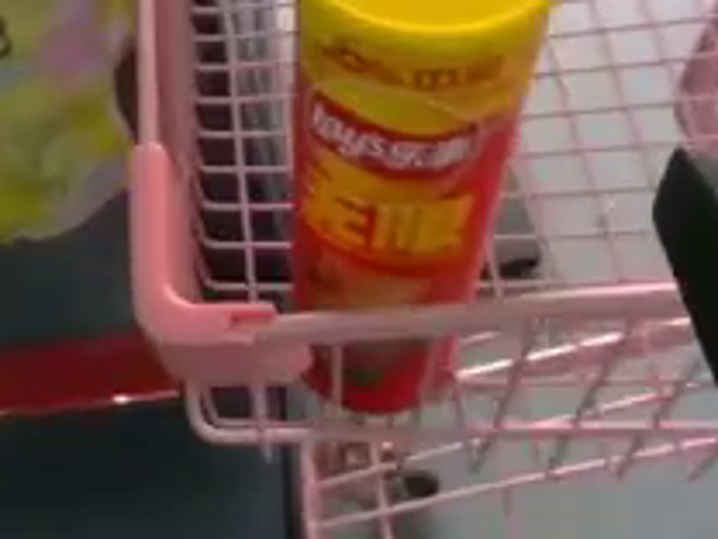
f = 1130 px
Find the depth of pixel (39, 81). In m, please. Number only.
0.551
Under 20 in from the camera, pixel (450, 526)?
No.
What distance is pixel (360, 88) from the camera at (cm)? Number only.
29.0
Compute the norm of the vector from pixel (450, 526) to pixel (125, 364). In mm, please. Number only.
545
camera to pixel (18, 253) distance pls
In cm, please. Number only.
62.1
